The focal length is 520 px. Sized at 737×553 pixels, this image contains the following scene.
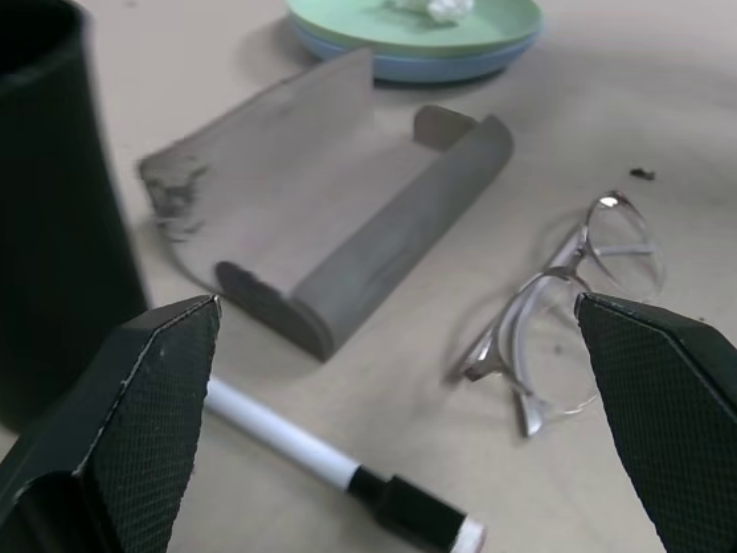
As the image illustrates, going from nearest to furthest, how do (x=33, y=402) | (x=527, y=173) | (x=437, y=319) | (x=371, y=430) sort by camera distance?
1. (x=33, y=402)
2. (x=371, y=430)
3. (x=437, y=319)
4. (x=527, y=173)

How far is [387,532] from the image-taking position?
0.507 feet

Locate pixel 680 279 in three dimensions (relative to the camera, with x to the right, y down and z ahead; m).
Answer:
(0.135, 0.001, 0.230)

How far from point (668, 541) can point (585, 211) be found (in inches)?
8.27

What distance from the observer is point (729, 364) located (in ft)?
0.227

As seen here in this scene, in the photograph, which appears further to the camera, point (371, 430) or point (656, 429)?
point (371, 430)

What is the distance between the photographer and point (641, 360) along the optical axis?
0.268 feet

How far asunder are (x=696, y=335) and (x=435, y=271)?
158 millimetres

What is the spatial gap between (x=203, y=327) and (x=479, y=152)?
18.5 cm

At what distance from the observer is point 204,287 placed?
0.218 meters

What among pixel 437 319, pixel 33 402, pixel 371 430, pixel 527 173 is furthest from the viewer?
pixel 527 173

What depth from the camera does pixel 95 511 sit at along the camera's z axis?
0.058 meters

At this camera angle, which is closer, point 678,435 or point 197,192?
point 678,435

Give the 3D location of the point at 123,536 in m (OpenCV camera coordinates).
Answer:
(-0.029, 0.031, 0.062)

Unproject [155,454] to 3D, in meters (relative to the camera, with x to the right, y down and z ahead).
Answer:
(-0.029, 0.024, 0.071)

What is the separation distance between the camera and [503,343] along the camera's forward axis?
0.204 meters

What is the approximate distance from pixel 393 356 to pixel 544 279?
0.077 metres

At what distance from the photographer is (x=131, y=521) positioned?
6.4 centimetres

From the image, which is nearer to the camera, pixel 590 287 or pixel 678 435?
pixel 678 435

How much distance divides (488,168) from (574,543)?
0.530 feet

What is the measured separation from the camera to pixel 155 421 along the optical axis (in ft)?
0.234

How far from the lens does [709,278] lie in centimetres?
23.0

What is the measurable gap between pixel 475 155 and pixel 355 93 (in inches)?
3.33
